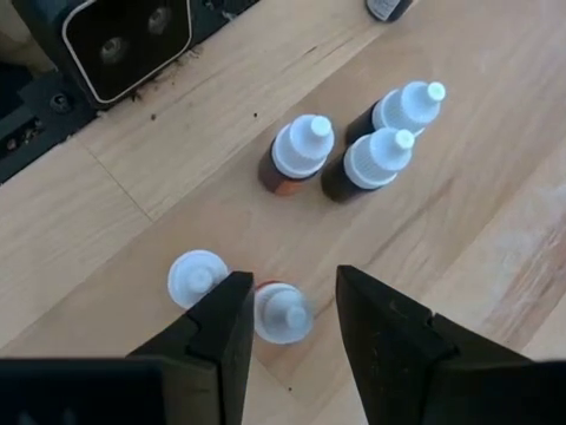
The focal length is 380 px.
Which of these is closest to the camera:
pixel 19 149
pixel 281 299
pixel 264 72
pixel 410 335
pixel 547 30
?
pixel 410 335

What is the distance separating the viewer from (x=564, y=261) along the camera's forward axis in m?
0.179

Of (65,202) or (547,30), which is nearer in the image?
(65,202)

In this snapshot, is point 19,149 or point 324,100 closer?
point 19,149

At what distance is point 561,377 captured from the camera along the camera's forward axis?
0.039 m

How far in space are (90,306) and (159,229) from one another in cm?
3.5

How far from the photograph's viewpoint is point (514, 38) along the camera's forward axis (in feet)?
0.647

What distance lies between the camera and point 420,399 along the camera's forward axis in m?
0.064

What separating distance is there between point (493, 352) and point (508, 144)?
15.0 cm

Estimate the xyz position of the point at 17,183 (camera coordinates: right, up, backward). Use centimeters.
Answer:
(-9.4, 1.0, -13.0)

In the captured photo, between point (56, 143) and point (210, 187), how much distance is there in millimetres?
58

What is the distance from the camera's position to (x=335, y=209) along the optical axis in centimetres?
15.7

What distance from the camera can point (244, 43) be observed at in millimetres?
161

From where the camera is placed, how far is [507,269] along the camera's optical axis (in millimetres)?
172

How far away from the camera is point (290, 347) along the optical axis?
14.2 cm

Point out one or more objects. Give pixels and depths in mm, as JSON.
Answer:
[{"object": "little food coloring bottles", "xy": [295, 150], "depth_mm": 116}]

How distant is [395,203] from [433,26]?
3.56 inches

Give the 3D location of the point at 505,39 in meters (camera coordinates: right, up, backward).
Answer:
(0.109, 0.085, -0.196)
